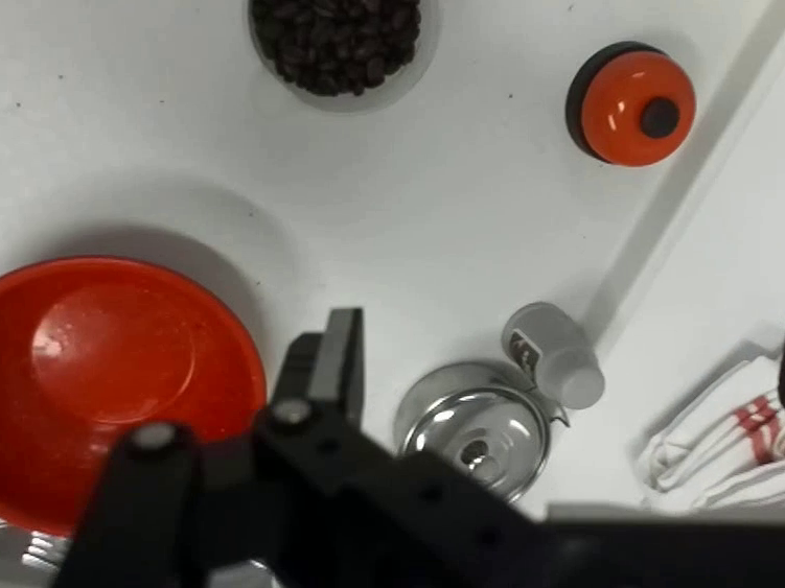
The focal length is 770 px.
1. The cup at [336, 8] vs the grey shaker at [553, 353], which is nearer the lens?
the cup
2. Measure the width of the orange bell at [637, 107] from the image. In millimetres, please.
approx. 60 mm
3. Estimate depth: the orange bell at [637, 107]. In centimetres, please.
approx. 40.4 cm
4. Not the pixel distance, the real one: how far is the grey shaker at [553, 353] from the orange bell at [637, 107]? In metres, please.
approx. 0.145 m
